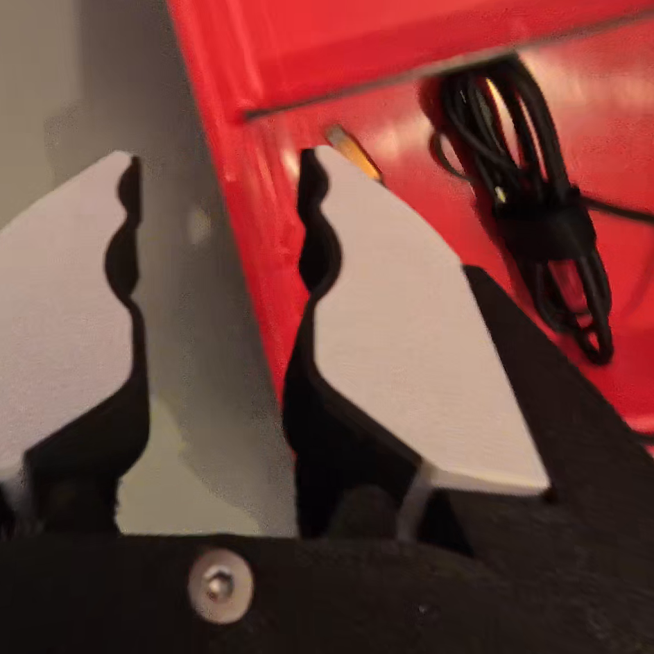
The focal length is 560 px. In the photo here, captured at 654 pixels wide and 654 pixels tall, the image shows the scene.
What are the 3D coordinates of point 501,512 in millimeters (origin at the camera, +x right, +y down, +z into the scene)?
(17, 18, 70)

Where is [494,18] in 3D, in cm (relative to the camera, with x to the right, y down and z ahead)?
(6.4, -12.0, 20.9)

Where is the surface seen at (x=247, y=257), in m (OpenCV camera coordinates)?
(-0.022, -0.019, 0.147)

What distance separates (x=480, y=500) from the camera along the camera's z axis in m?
0.070

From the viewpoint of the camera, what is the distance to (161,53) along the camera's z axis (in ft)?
0.698

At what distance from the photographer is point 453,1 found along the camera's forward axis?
20.7 cm

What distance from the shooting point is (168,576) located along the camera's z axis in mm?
55

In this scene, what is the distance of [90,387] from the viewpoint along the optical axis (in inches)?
2.77

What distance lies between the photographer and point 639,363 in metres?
0.255

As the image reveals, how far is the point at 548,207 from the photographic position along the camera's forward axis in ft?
0.748

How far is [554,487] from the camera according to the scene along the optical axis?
0.073 metres

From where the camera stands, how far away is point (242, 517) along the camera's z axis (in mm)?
317
